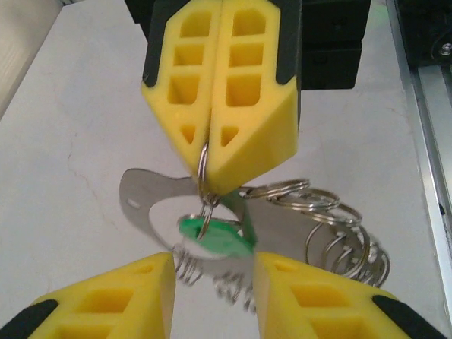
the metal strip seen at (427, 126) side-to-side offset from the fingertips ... Right: 226 mm.
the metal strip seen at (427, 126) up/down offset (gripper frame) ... Down: 35 mm.
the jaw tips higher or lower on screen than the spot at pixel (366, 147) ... Lower.
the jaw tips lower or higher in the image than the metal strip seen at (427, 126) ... Lower.
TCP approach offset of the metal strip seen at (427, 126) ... 226 mm.
